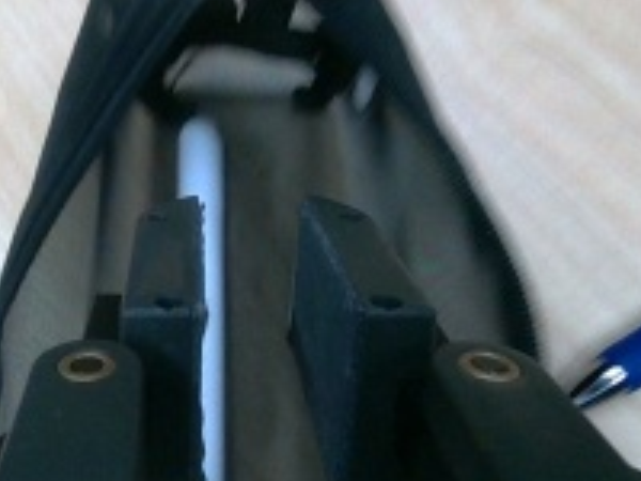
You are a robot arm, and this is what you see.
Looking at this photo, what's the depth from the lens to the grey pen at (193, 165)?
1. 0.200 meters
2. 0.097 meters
1
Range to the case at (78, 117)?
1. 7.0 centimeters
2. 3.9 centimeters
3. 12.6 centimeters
3
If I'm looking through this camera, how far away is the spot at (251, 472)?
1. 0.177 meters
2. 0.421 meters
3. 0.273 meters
1
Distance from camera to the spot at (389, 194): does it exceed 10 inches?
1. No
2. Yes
1
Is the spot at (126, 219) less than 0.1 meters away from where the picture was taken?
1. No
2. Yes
1
